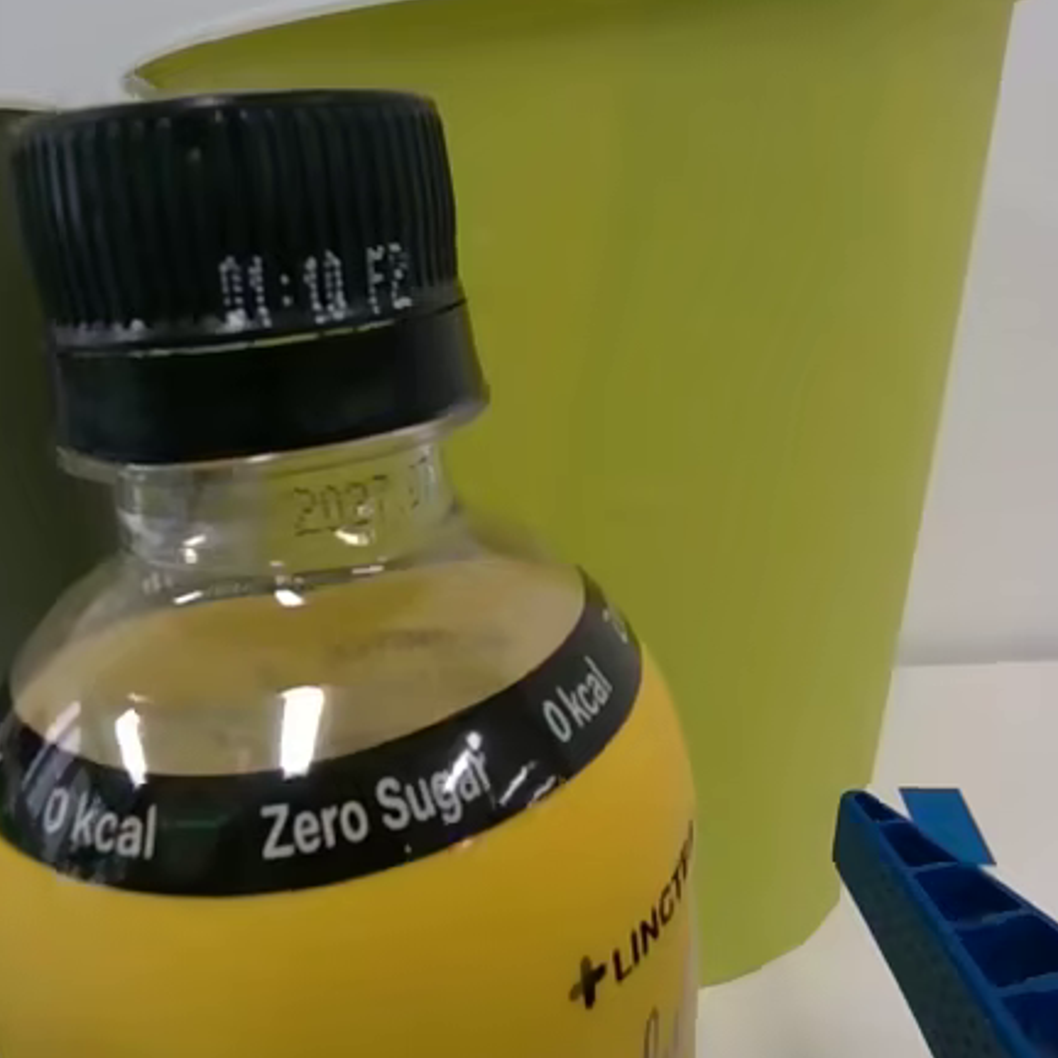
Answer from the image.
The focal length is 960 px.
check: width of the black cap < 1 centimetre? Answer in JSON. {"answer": false}
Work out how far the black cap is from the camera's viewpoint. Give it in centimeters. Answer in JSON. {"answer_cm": 5.7}
